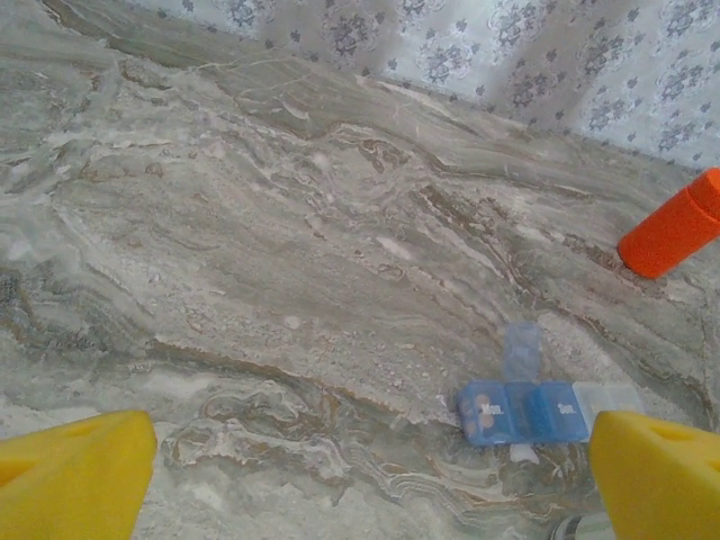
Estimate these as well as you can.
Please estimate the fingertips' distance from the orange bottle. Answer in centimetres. Roughly 42.6cm
